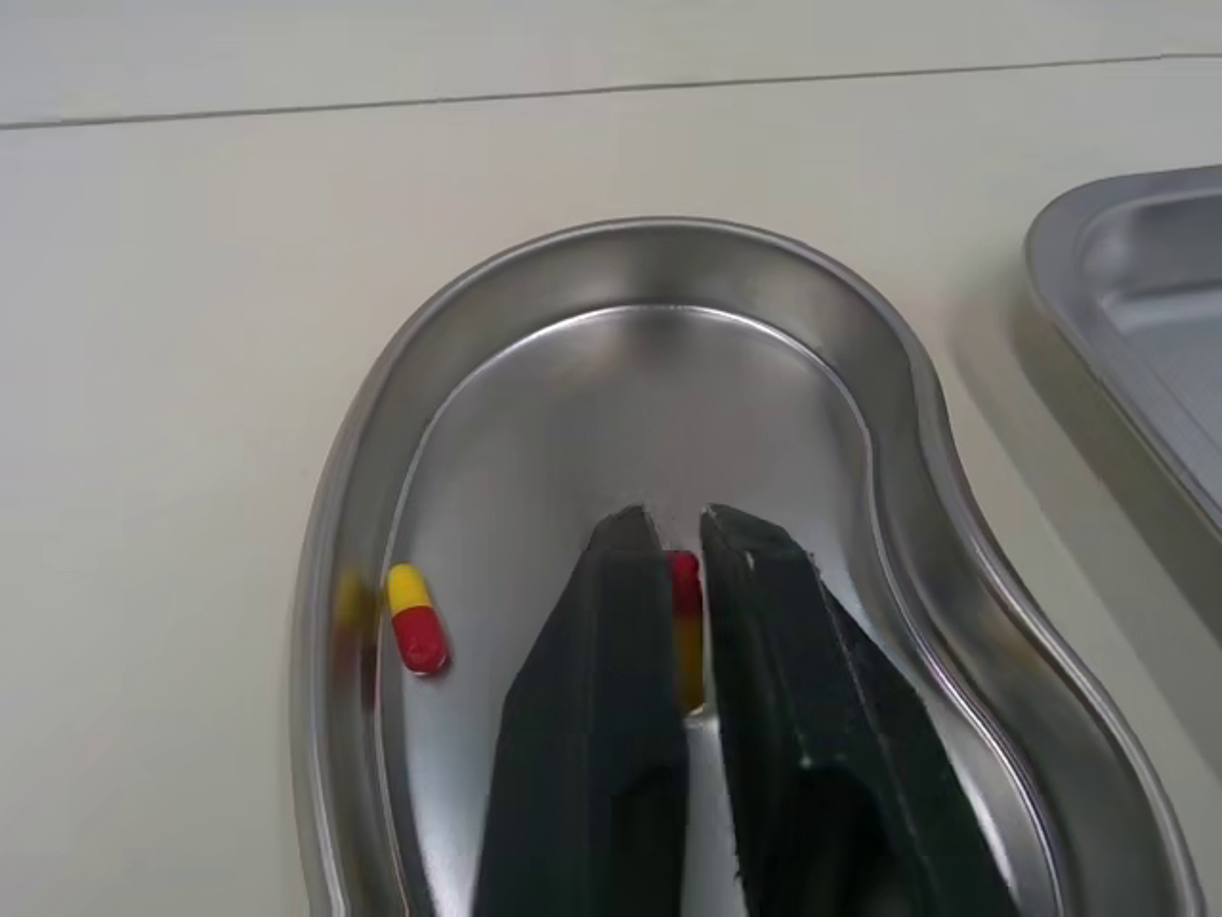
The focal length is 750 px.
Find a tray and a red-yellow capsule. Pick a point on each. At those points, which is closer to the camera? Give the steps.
Tray: pixel (673, 367), depth ≈ 17.4 cm
Red-yellow capsule: pixel (413, 619), depth ≈ 12.9 cm
Comparison: 12.9 < 17.4
Closer to the camera: red-yellow capsule
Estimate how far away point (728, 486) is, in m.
0.156
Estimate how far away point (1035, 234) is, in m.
0.171
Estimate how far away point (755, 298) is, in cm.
17.8
